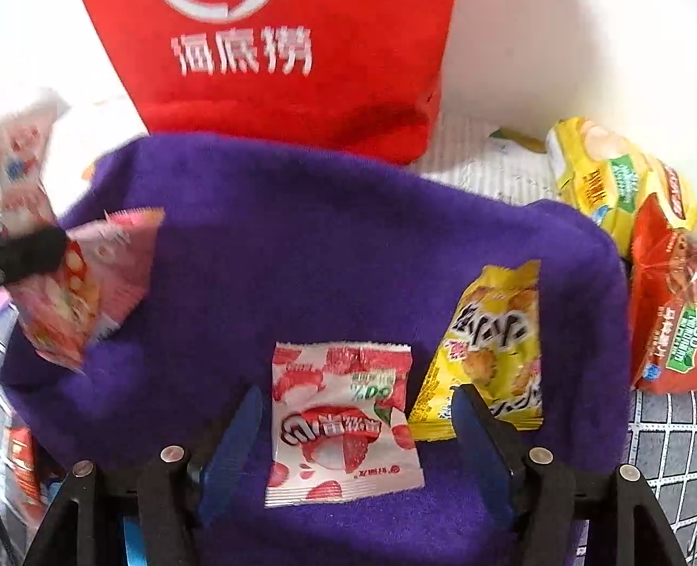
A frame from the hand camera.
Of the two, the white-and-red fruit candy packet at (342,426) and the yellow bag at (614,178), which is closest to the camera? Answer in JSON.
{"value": "white-and-red fruit candy packet"}
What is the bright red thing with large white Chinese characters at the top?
A red bag
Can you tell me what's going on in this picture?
Several small, colourful packets lie on and around a dark cloth, with black gripper fingers reaching in from the bottom edge.
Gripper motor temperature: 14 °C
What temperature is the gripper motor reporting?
The gripper motor is reporting 14 °C.
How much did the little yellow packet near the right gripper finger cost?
Can't tell from the photo
